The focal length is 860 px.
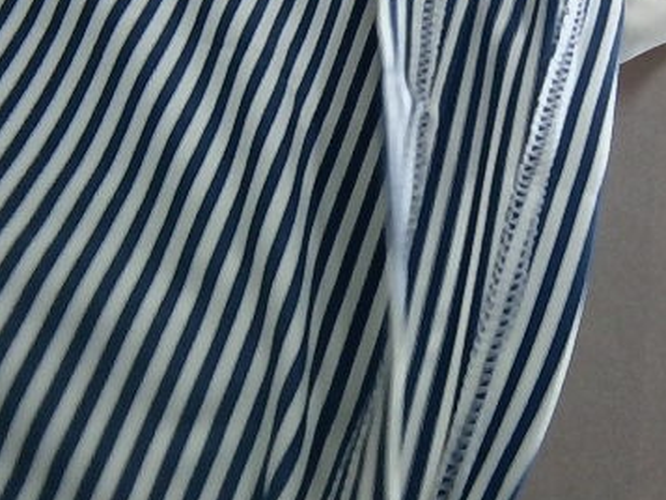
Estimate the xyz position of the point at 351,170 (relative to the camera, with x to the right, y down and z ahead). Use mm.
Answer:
(4, -19, 201)

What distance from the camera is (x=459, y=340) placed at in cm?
18.1

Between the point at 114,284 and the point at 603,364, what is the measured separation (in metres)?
0.114

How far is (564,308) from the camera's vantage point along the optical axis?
18.3 cm

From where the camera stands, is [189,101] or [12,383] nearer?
[12,383]

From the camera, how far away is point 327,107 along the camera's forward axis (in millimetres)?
208

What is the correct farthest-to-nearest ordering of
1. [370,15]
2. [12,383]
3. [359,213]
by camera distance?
[370,15] > [359,213] > [12,383]

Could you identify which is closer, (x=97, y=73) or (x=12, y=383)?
(x=12, y=383)

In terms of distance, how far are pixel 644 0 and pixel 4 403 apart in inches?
7.68

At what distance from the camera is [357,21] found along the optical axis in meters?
0.217

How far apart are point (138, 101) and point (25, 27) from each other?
3.5 centimetres

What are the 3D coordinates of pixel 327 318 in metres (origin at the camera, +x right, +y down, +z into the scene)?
(-0.001, 0.015, 0.188)

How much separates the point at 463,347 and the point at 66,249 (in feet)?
0.284

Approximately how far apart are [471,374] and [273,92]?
8.2 cm

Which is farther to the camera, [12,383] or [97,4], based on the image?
[97,4]

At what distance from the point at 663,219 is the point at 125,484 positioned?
0.485 ft

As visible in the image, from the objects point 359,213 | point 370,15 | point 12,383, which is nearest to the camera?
point 12,383

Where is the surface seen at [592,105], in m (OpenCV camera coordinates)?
(0.062, -0.035, 0.203)

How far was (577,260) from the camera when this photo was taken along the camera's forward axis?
18.7 cm

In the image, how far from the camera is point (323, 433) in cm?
17.9

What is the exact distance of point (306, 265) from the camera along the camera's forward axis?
0.629ft

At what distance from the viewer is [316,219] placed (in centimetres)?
19.7

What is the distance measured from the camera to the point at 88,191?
19.1 centimetres
